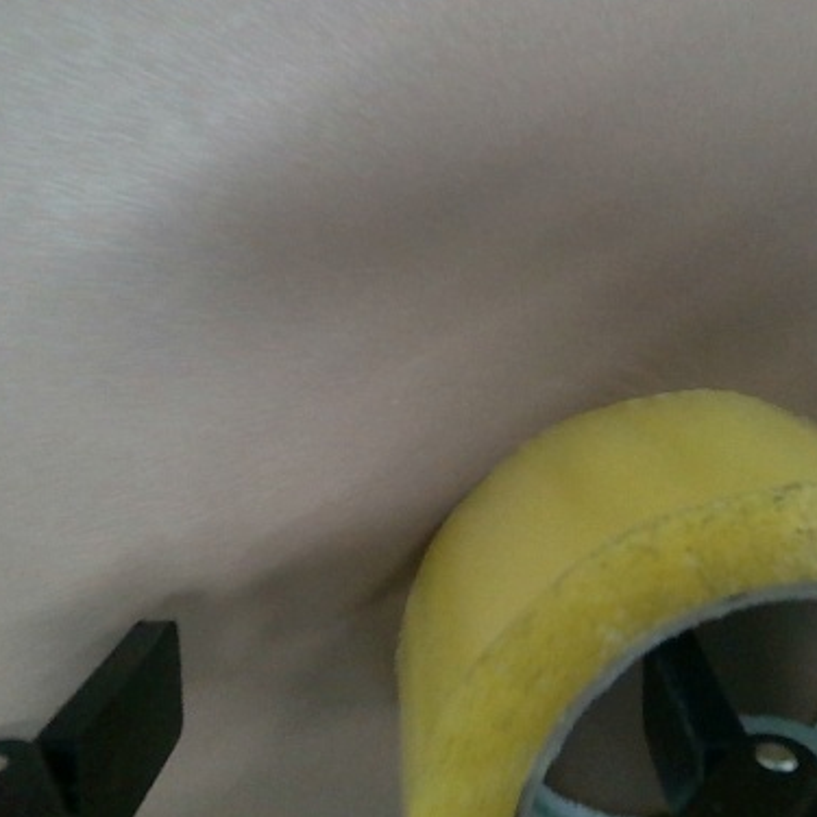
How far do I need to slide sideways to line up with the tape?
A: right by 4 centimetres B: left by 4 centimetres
A
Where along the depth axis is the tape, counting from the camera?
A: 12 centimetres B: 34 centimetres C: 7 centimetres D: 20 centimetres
A
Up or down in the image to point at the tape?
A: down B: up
B
